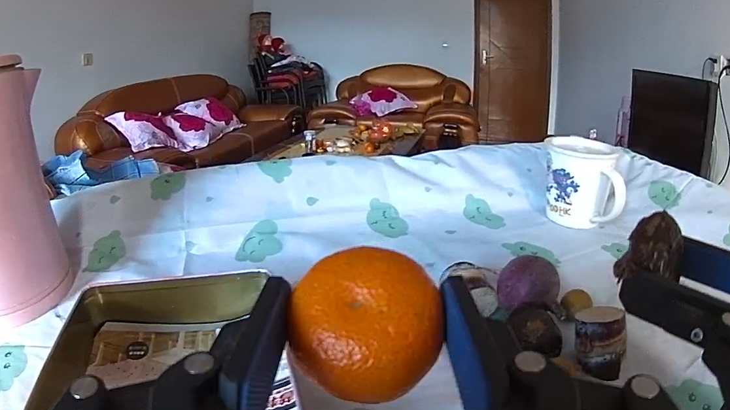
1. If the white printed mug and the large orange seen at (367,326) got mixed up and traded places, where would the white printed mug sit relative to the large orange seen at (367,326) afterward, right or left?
Left
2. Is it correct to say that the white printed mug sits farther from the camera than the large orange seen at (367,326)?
Yes
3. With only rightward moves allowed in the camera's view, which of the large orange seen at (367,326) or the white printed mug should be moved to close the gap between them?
The large orange
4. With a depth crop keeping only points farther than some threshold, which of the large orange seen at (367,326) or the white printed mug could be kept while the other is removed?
The white printed mug
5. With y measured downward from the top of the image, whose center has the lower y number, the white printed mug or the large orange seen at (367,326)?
The white printed mug
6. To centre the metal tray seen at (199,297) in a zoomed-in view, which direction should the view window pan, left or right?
Left
